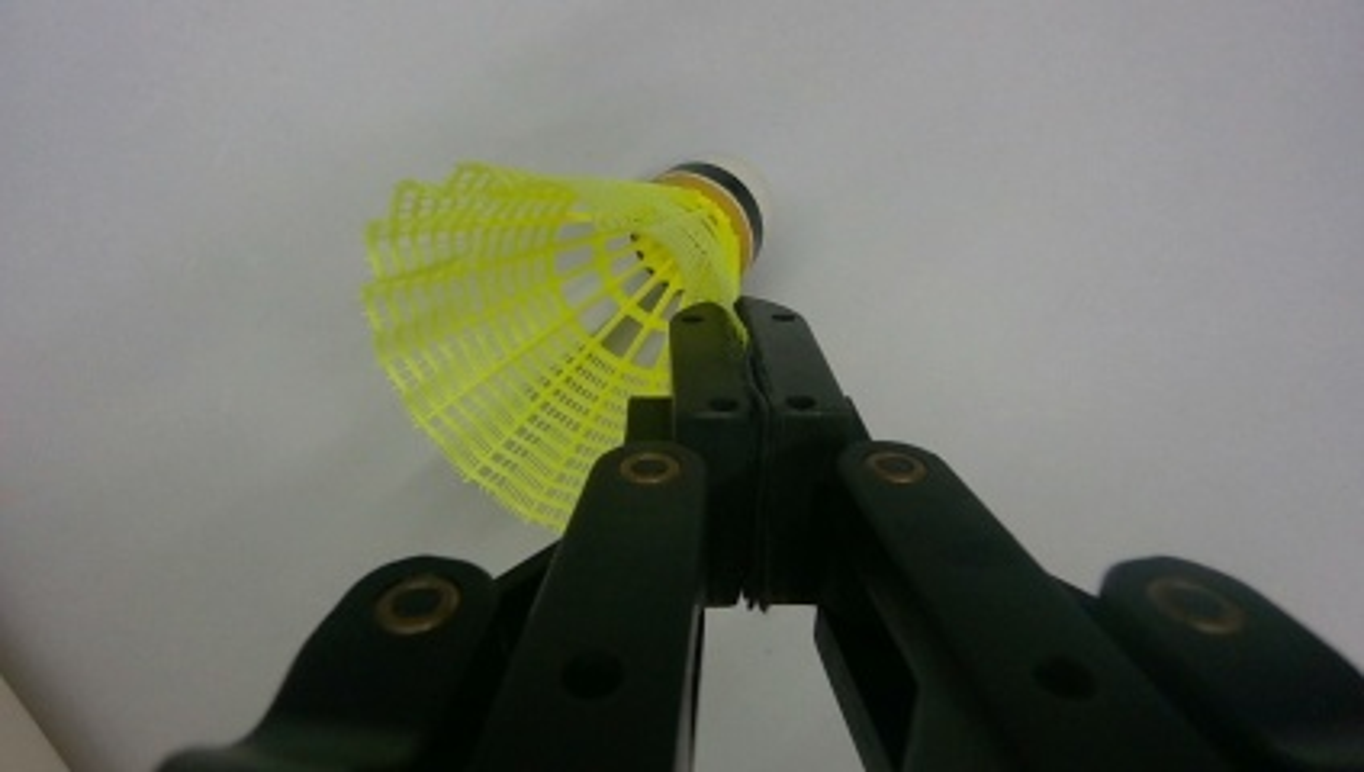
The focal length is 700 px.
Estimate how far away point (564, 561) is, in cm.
6.4
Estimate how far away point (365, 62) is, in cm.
16.4
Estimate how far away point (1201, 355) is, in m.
0.174
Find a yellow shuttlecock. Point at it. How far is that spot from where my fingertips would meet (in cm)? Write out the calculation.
Where the fingertips would meet: pixel (713, 356), depth ≈ 10.8 cm
Yellow shuttlecock: pixel (532, 323), depth ≈ 15.2 cm
Ahead = object depth − fingertip depth = 15.2 − 10.8 = 4.4 cm
Right of the fingertips ≈ -3.7 cm
Down from the fingertips ≈ -0.9 cm
Total distance = √(ahead² + right² + down²) = √(4.4² + (-3.7)² + (-0.9)²) = 5.8 cm
